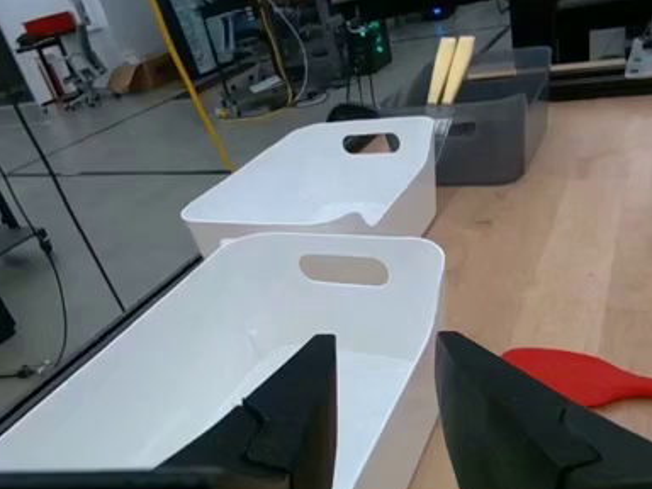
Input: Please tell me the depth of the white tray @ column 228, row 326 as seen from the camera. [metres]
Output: 0.322 metres
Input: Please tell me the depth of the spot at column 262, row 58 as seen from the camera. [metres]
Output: 5.318 metres
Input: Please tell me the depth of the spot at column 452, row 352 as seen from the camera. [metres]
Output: 0.094 metres
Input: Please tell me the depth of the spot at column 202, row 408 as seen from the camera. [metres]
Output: 0.304 metres
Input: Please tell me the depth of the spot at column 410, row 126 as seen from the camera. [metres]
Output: 0.473 metres
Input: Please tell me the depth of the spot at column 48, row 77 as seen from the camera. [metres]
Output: 6.209 metres
